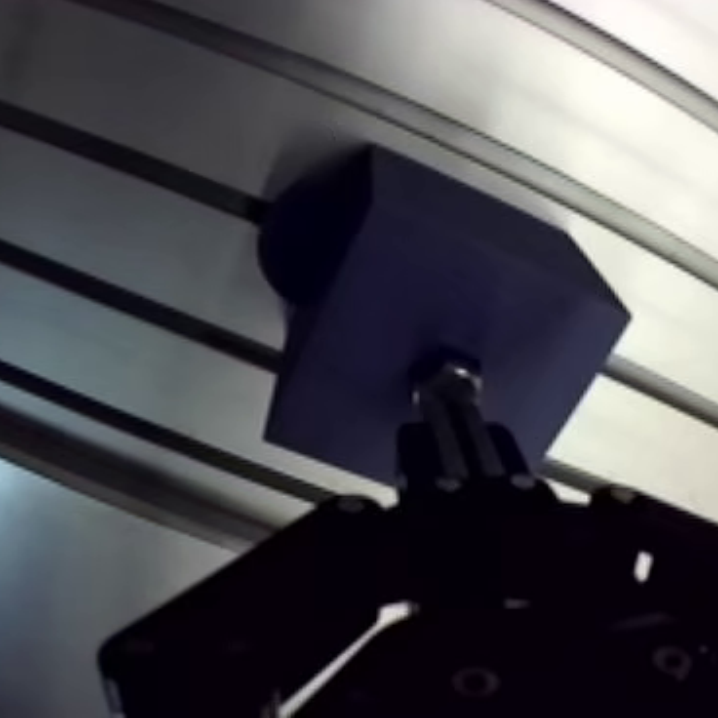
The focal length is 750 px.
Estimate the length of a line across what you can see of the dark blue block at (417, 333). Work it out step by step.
True size ≈ 9.0 cm
Edges: (355, 471), (481, 193)
Size in the image = sqrt((481 - 355)^2 + (471 - 193)^2) = 305 px
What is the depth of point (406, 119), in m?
0.236
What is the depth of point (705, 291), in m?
0.249
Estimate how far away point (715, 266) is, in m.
0.251
